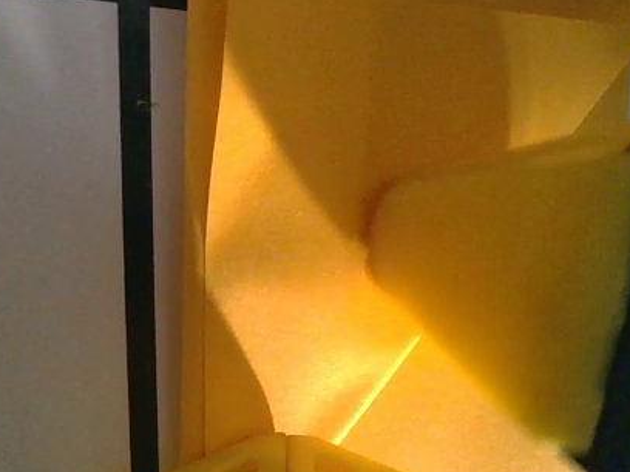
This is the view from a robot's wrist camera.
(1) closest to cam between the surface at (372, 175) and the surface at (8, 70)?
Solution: the surface at (8, 70)
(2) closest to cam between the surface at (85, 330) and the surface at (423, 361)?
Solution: the surface at (85, 330)
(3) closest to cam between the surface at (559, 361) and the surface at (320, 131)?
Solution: the surface at (559, 361)
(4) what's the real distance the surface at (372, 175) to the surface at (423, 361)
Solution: 1.4 inches
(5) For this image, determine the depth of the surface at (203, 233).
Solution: 3.2 inches
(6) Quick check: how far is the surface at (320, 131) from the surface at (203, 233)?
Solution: 0.9 inches
